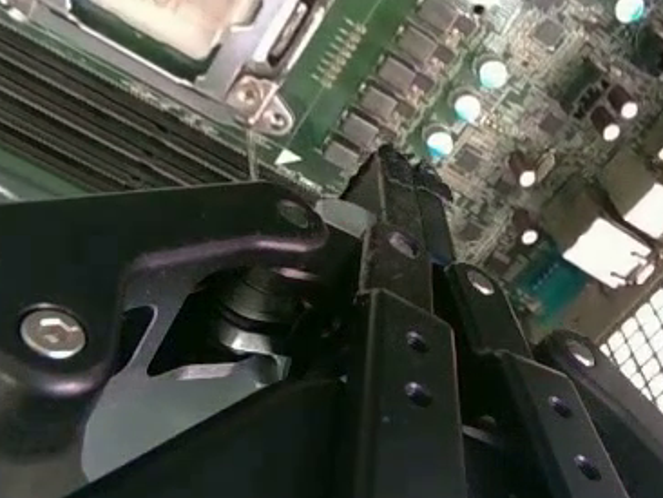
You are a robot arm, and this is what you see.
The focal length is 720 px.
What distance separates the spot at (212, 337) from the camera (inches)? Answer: around 4.2 in
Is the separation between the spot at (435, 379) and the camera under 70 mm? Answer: no
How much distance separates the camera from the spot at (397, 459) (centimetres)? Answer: around 7.1 cm
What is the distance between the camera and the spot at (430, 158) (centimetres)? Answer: around 22.9 cm
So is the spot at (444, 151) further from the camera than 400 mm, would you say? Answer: no
